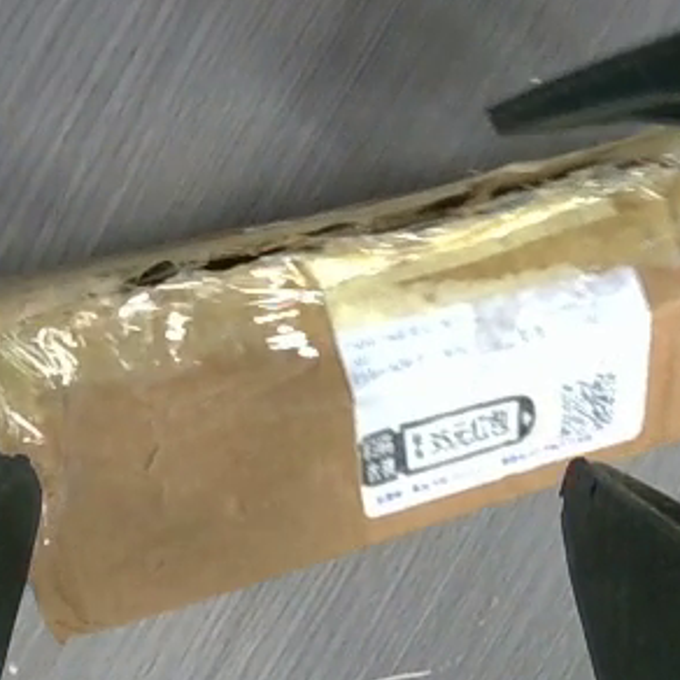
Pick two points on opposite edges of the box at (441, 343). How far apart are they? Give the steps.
Physical span ≈ 7.5 cm
Edge pixels: (397, 201), (491, 501)
Span in pixels = √((491 - 397)² + (501 - 201)²) = 314 px
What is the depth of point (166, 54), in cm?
25.0
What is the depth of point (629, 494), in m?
0.122
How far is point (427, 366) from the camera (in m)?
0.201
